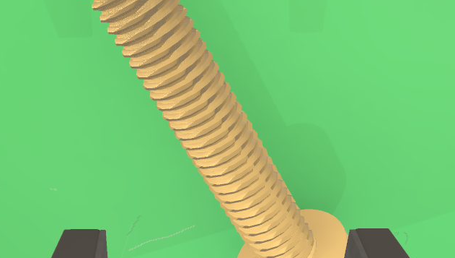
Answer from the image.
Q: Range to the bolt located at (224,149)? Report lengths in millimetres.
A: Around 118 mm
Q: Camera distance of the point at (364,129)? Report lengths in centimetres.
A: Around 14.5 cm
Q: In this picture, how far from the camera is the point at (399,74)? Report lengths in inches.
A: Around 5.5 in
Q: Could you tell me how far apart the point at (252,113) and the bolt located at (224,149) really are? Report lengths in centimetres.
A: Around 2.4 cm
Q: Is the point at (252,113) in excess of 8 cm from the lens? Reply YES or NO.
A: YES
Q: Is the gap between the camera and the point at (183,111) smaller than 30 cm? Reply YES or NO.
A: YES
